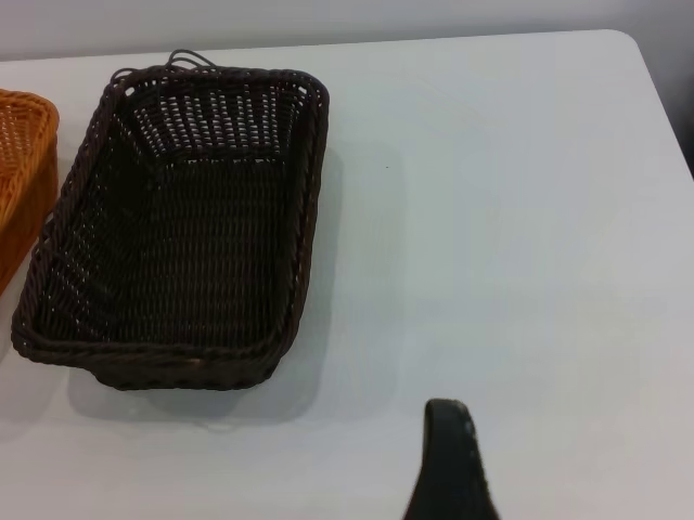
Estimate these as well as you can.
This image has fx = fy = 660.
Q1. What distance separates the black basket at (184, 228) from the surface at (644, 259)?
A1. 405 millimeters

Q2. What depth does the camera see the surface at (233, 260) at?
A2. 588 millimeters.

Q3. Depth estimate for the black basket at (184, 228), please.
A3. Maybe 612 millimeters.

Q4. Estimate how far from the lens the surface at (272, 251) is.
A4. The camera is 592 millimeters from the surface at (272, 251).

Q5. Quick one: depth of the surface at (189, 43)?
A5. 783 millimeters.

Q6. What's the depth to the surface at (588, 127)?
A6. Roughly 649 millimeters from the viewpoint.

Q7. distance camera the surface at (269, 462)
A7. 492 millimeters or so.

Q8. Let me know the depth of the surface at (234, 353).
A8. It's roughly 454 millimeters from the lens.

